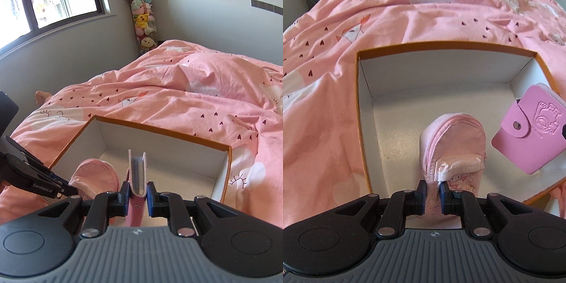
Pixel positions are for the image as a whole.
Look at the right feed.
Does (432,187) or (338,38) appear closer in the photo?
(432,187)

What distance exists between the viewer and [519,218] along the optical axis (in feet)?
0.20

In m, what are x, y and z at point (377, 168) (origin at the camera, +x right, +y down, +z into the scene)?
(-0.060, 0.034, 0.197)

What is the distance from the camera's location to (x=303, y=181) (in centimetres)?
15.1

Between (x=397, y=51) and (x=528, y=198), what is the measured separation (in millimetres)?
231

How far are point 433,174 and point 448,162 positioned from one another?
16 millimetres

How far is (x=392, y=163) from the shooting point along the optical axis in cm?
24.7

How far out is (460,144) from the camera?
140 mm

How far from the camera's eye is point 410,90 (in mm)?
278

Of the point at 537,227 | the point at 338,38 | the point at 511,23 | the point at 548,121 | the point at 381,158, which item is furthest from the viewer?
the point at 511,23

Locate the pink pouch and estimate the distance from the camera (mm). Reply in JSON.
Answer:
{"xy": [453, 150], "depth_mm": 140}

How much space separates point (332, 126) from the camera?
0.23 m

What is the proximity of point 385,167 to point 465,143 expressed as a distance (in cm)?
14.5

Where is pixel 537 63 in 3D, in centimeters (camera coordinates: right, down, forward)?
(19.6, -14.0, 21.1)

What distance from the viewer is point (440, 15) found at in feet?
1.15

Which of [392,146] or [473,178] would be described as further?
[392,146]

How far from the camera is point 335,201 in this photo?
171 mm

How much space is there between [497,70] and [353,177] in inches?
12.29

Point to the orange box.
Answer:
[362, 113]
